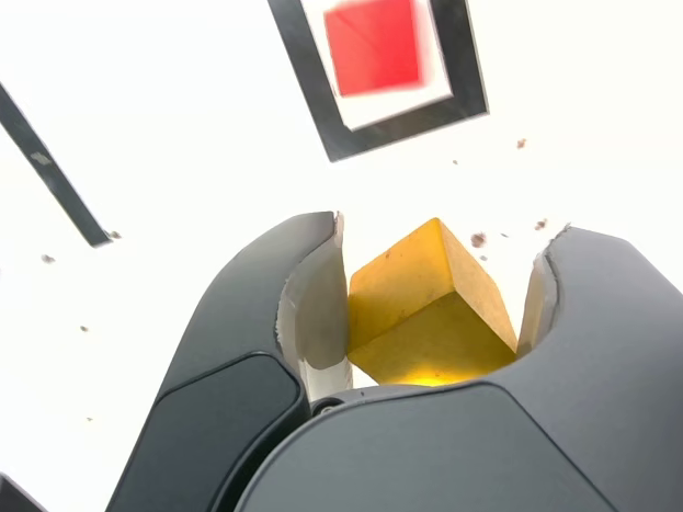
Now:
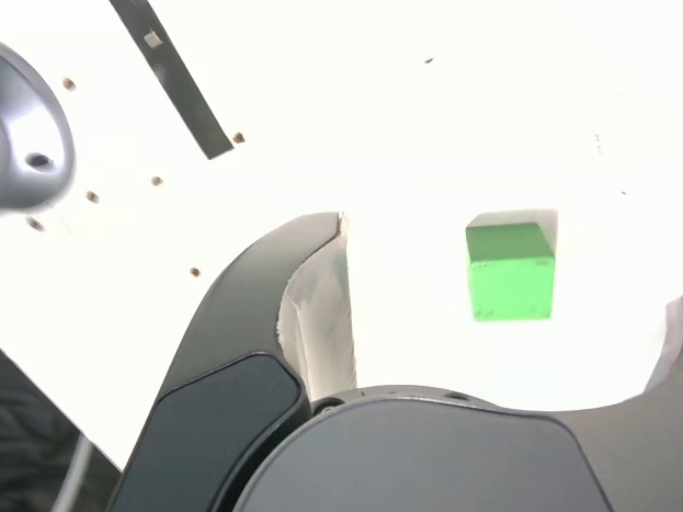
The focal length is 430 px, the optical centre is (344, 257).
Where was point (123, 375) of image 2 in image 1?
[22, 406]
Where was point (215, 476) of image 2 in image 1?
on the gripper
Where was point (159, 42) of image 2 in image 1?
[48, 161]
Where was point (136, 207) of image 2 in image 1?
[31, 277]
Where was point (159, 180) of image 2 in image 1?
[51, 258]
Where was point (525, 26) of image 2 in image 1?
[322, 183]
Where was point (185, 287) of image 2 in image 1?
[77, 339]
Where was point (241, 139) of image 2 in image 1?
[118, 236]
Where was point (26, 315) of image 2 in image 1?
out of view
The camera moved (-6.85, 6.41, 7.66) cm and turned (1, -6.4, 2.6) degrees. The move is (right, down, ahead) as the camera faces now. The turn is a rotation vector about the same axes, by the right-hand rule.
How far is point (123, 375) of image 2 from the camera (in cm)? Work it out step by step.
Same point in image 1: (22, 406)
Lens distortion: small
With the camera's turn undone = (22, 406) rotated by (-1, 6.4, -2.6) degrees = (96, 416)
Shift in y = 416 - 375 = 41 px
Pixels from centre = 416 - 257 = 159 px
Depth = (focal length × move down - pixels from centre × move ahead) / shift = (430 × 6.41 - 159 × 7.66) / 41 = (2756.3 - 1217.94) / 41 = 1538.36 / 41 = 37.5 cm
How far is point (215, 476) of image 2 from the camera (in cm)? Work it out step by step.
Same point in image 1: it moves with the camera, so can't triangulate
Estimated depth ≈ 5.8 cm
